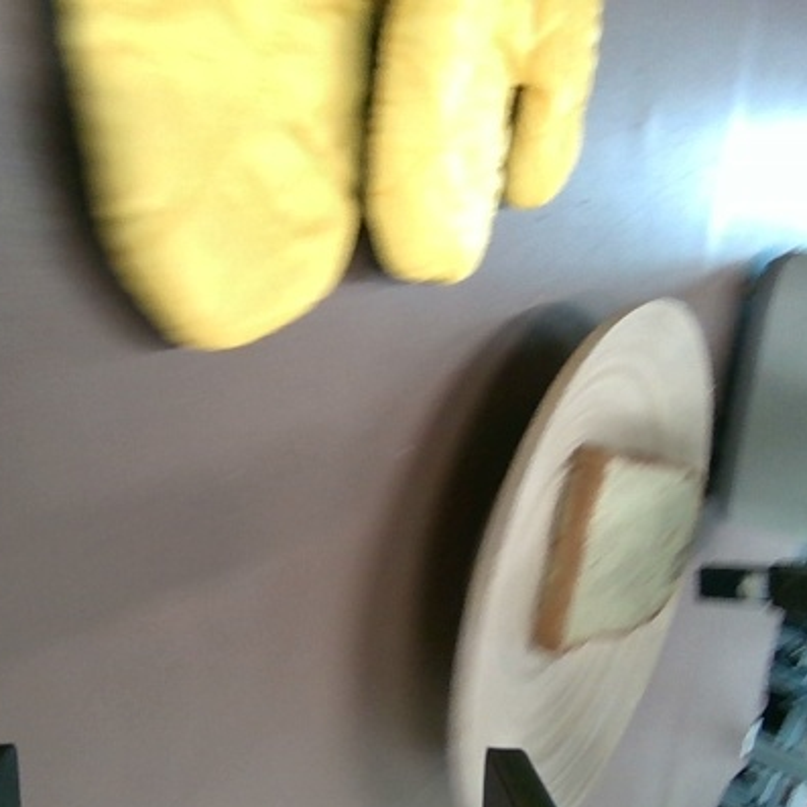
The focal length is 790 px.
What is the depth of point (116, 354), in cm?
20.8
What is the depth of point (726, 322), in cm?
64.6
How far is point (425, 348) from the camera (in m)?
0.318
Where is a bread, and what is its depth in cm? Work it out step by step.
Position in the image: (627, 507)
Opposite edges: (600, 634), (639, 455)
Size in the image = sqrt((639 - 600)^2 + (634 - 455)^2) = 183 px
Real size ≈ 11.2 cm
Distance = focal length * real size / size in the image = 790 * 11.2 / 183 = 48.3 cm
